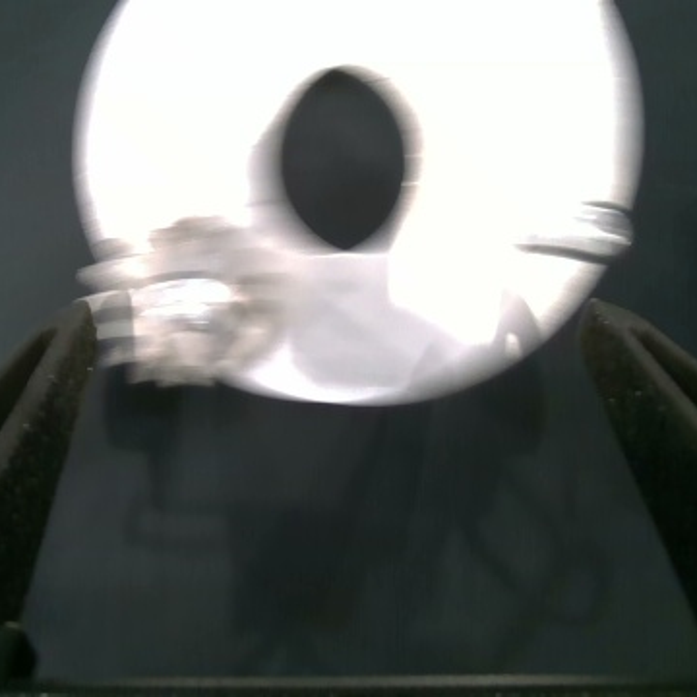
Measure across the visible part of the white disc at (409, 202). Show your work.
Real size ≈ 15.1 cm
Edges: (80, 202), (630, 202)
Size in the image = 630 - 80 = 550 px
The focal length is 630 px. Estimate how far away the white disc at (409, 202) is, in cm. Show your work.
Depth = focal length * real size / size in the image = 630 * 15.1 / 550 = 17.3 cm
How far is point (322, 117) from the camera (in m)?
0.17
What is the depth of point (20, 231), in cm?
18.3
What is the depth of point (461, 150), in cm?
16.4
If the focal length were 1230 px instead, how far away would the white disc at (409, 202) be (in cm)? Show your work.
Depth = focal length * real size / size in the image = 1230 * 15.1 / 550 = 33.8 cm
